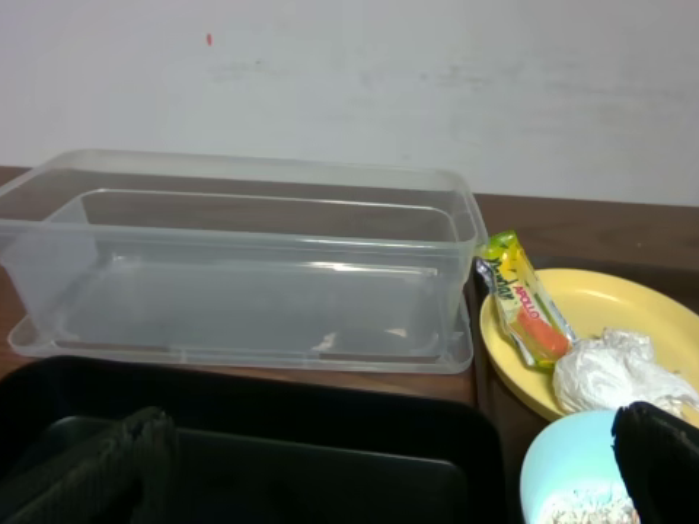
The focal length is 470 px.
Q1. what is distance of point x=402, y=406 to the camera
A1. 10.4 inches

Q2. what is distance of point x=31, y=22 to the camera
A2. 21.5 inches

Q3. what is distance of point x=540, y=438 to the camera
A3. 9.1 inches

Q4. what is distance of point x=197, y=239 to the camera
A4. 11.6 inches

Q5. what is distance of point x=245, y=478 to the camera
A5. 10.3 inches

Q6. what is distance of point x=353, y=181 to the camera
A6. 15.9 inches

